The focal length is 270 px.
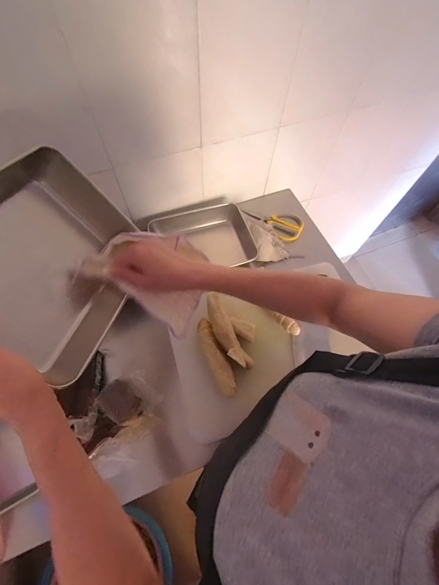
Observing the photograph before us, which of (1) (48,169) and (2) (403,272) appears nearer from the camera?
(1) (48,169)

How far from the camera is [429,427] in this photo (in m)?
0.158

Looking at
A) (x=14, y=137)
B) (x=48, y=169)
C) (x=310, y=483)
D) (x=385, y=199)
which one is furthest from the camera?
(x=385, y=199)

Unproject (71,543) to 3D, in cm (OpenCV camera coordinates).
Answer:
(-12.6, 21.3, 22.7)

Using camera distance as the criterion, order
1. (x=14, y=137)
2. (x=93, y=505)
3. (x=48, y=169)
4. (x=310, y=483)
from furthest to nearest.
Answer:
(x=14, y=137), (x=48, y=169), (x=93, y=505), (x=310, y=483)

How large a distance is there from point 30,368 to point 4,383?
0.074 ft

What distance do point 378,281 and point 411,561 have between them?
1.789 m

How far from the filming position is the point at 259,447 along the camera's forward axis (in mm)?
224

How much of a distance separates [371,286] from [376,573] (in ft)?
5.871

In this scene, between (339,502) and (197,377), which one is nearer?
(339,502)

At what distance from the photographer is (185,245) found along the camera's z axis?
0.457 metres

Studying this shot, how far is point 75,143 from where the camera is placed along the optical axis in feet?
1.697

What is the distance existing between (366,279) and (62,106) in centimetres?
168.2

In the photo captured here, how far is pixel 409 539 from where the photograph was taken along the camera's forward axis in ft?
0.412

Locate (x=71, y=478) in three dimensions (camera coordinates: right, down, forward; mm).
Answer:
(-137, 172, 248)

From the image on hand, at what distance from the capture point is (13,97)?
445mm

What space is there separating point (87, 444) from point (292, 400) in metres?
0.429

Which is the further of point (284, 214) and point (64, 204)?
point (284, 214)

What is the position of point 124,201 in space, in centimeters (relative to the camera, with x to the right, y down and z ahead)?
(-22.8, -21.8, 65.3)

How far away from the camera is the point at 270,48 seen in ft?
2.225

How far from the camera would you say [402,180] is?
111.7 centimetres

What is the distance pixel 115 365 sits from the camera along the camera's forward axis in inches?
24.70

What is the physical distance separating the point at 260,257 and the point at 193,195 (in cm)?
24.3
